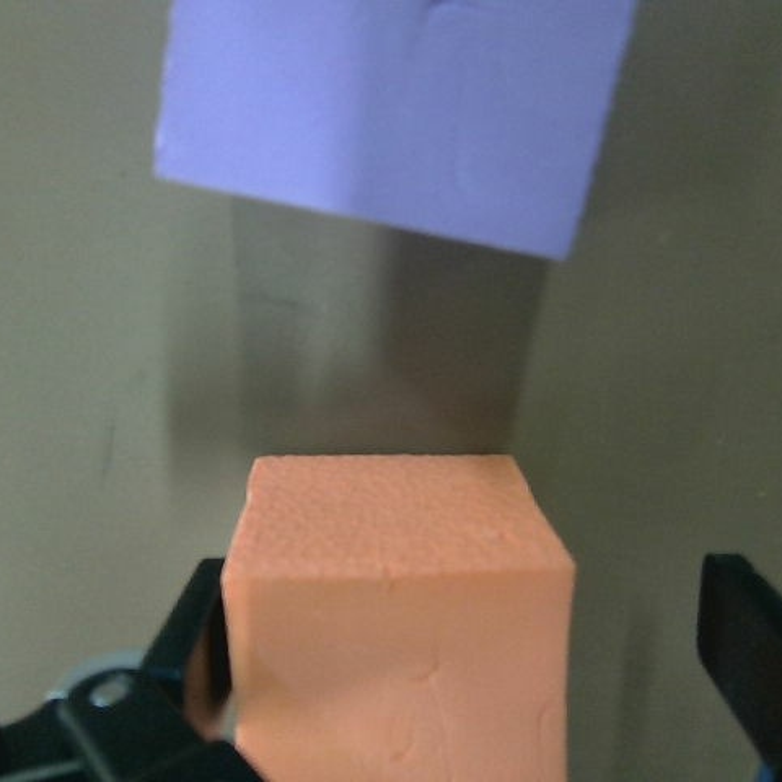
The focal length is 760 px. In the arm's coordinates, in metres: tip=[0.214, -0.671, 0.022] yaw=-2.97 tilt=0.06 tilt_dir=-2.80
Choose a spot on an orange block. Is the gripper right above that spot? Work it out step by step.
Orange block: at (396, 587)
Where the gripper would land: (470, 573)
Offset right in the picture ≈ -0.015 m
Offset up in the picture ≈ 0.015 m
Picture right, in the arm's axes = (cos(yaw), sin(yaw)) = (cos(-2.97), sin(-2.97)) = (-0.985, -0.171)
Picture up, in the arm's axes = (-sin(yaw), cos(yaw)) = (0.171, -0.985)
Move = offset right × picture right + offset up × picture up = -0.015 × (-0.985, -0.171) + 0.015 × (0.171, -0.985) = (0.017, -0.012) m
Target = tip + move = (0.214, -0.671) + (0.017, -0.012) = (0.231, -0.683) m
Distance to move = √(0.017² + (-0.012)²) = 0.021 m
Lined up (within 0.02 m)? 0.021 ≥ 0.02, so no
